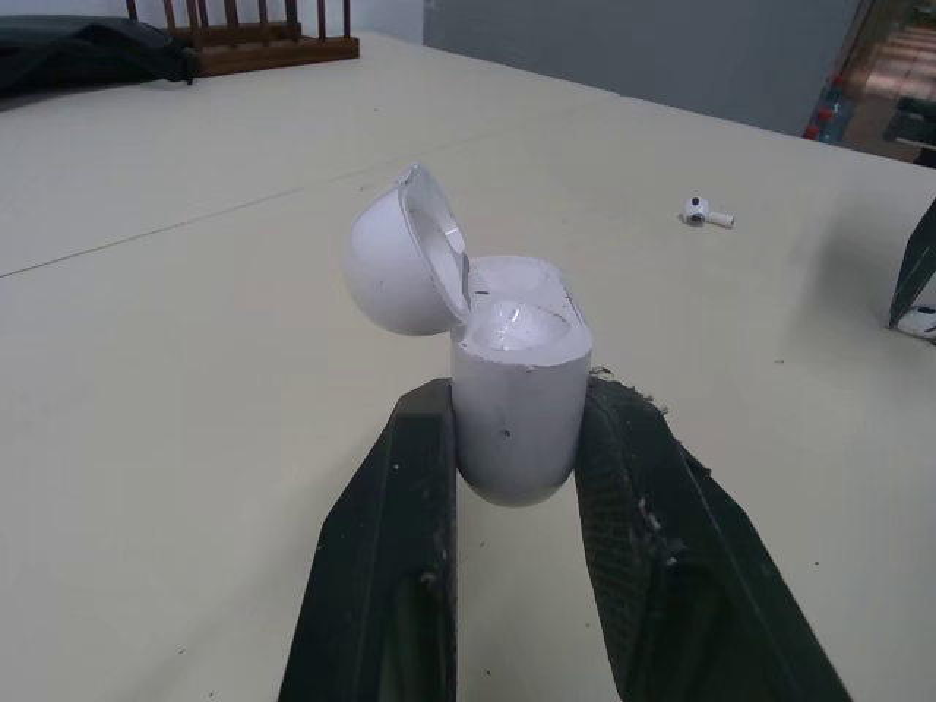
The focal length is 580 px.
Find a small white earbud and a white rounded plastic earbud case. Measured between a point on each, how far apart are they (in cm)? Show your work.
Small white earbud: at (696, 212), depth: about 32.8 cm
White rounded plastic earbud case: at (521, 337), depth: about 8.1 cm
Gap in the image plane: about 14.5 cm
Depth gap = 32.8 - 8.1 = 24.7 cm
Distance = sqrt(gap in the image plane^2 + depth gap^2) = sqrt(14.5^2 + 24.7^2) = 28.6 cm
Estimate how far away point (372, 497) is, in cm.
6.7
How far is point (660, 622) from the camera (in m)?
0.062
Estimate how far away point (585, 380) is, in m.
0.082
